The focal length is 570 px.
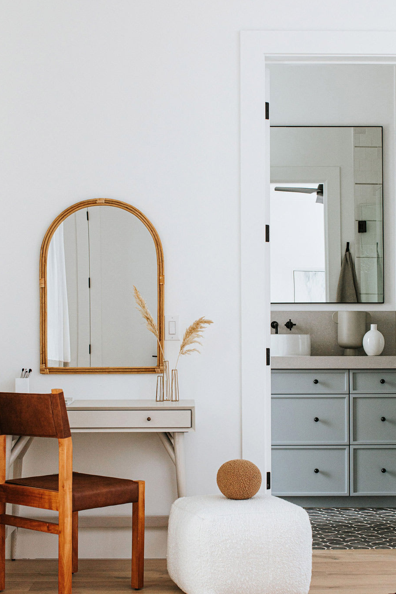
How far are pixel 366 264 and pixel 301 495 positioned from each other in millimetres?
1675

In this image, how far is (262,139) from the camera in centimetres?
272

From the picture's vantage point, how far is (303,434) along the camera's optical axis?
3452 mm

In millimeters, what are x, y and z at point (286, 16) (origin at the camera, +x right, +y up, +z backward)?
(428, 1351, -2748)

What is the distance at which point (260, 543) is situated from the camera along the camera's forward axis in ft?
6.59

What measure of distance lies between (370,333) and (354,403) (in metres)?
0.56

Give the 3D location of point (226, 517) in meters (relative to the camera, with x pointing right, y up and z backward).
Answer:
(0.10, -0.80, -2.03)

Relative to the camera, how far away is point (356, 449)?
3440 millimetres

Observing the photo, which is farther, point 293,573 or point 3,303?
point 3,303

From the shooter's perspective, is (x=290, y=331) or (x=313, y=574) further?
(x=290, y=331)

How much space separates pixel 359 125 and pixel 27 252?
2.67 metres

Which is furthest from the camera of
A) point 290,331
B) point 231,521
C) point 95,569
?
point 290,331

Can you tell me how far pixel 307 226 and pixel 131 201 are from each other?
181 centimetres

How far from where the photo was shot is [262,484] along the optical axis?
2633mm

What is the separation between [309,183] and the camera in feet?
13.6

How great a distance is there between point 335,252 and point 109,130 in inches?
80.0

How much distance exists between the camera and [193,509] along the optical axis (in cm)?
210

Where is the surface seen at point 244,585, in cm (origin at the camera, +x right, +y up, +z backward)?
(16, -103, -200)

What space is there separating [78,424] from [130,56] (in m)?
1.74

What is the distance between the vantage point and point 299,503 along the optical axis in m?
3.50

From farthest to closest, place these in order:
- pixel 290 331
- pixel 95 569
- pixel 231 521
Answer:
pixel 290 331, pixel 95 569, pixel 231 521

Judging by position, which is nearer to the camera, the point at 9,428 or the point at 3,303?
the point at 9,428

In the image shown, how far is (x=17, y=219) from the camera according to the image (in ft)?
8.85
